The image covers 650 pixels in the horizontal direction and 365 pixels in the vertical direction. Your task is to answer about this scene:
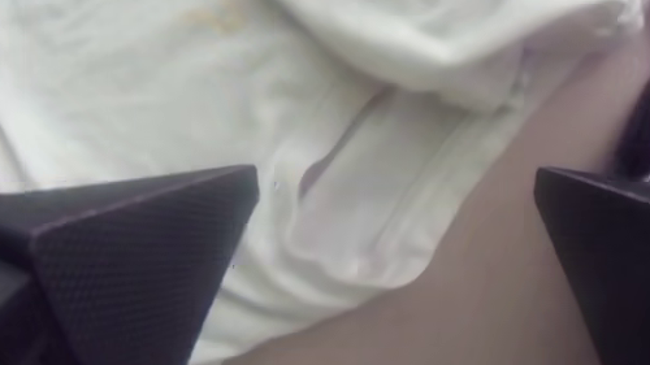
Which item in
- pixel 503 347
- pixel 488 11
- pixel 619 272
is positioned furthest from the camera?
pixel 503 347

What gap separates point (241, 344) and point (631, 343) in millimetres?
185

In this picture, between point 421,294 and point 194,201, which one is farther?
point 421,294

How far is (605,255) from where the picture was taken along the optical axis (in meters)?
0.073

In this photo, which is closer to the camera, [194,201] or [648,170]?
[194,201]

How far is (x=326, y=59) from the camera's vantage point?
19.2 cm

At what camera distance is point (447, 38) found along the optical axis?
0.144m

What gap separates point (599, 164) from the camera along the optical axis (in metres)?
0.171

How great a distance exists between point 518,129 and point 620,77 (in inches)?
2.17

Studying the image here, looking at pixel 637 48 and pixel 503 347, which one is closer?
pixel 637 48

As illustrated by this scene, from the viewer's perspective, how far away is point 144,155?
21.9 cm

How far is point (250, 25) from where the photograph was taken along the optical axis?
200mm

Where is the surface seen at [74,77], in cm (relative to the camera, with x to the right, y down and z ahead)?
(-14.8, -5.0, 22.7)

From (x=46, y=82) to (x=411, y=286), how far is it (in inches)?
8.97

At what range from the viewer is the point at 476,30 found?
0.138 meters

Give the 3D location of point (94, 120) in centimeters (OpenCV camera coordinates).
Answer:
(-13.0, -2.6, 22.6)

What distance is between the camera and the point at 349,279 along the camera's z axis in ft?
0.660

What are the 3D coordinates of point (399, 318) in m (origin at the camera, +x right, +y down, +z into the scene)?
(0.032, 0.064, 0.198)

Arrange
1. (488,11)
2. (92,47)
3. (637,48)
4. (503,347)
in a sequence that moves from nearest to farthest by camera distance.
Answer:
(488,11) < (637,48) < (503,347) < (92,47)

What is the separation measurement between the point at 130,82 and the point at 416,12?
0.154 m

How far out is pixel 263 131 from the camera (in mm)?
203

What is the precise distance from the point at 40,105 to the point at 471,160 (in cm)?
23.5

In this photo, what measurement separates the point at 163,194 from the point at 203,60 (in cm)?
14.9
